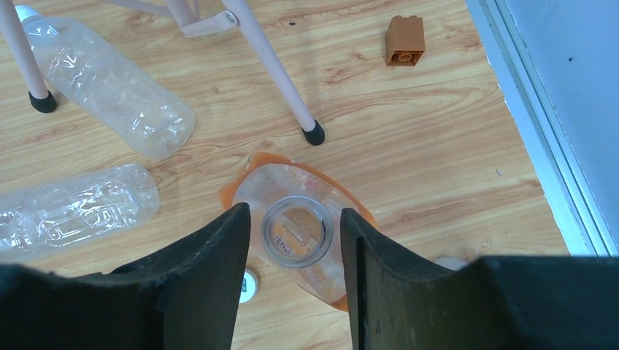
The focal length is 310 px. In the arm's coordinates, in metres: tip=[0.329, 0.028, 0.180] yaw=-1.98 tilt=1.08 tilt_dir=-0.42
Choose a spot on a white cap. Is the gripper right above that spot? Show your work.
White cap: pixel (252, 291)
Going straight down, the gripper lands at: (295, 213)
Error right in the picture ≈ -0.045 m
Error up in the picture ≈ -0.061 m
Picture right, in the arm's axes = (cos(yaw), sin(yaw)) = (cos(-1.98), sin(-1.98)) = (-0.398, -0.917)
Picture up, in the arm's axes = (-sin(yaw), cos(yaw)) = (0.917, -0.398)
Move = error right * picture right + error up * picture up = -0.045 * (-0.398, -0.917) + (-0.061) * (0.917, -0.398) = (-0.038, 0.066) m
New position = tip + move = (0.329, 0.028) + (-0.038, 0.066) = (0.291, 0.094) m
Length of the move = sqrt((-0.038)^2 + 0.066^2) = 0.076 m
Lined up (within 0.02 m)? 0.076 >= 0.02, so no
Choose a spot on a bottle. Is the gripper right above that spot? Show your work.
Bottle: pixel (101, 82)
Going straight down, the gripper lands at: (295, 213)
Error right in the picture ≈ -0.182 m
Error up in the picture ≈ 0.128 m
Picture right, in the arm's axes = (cos(yaw), sin(yaw)) = (cos(-1.98), sin(-1.98)) = (-0.398, -0.917)
Picture up, in the arm's axes = (-sin(yaw), cos(yaw)) = (0.917, -0.398)
Move = error right * picture right + error up * picture up = -0.182 * (-0.398, -0.917) + 0.128 * (0.917, -0.398) = (0.190, 0.116) m
New position = tip + move = (0.329, 0.028) + (0.190, 0.116) = (0.519, 0.144) m
Length of the move = sqrt(0.190^2 + 0.116^2) = 0.223 m
Lined up (within 0.02 m)? 0.223 >= 0.02, so no
